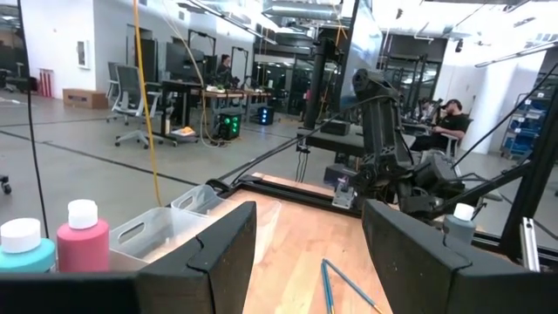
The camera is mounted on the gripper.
Distance, the spot at (174, 247) to the spot at (459, 85)?
(1) 25.82 m
(2) 12.80 m
(3) 6.34 m
Answer:
(3)
Need to know the nearer one: the spot at (329, 139) or the spot at (467, 218).
(1) the spot at (329, 139)
(2) the spot at (467, 218)
Answer:
(2)
Does the spot at (22, 199) sit beyond the 3.9 m mark from the camera?
(1) Yes
(2) No
Answer:
(2)
which of the spot at (174, 247) and the spot at (459, 85) does the camera see from farther away
(1) the spot at (174, 247)
(2) the spot at (459, 85)
Answer:
(2)
